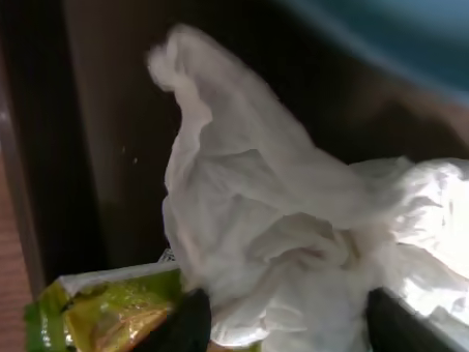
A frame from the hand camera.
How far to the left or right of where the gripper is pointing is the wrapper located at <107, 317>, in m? 0.047 m left.
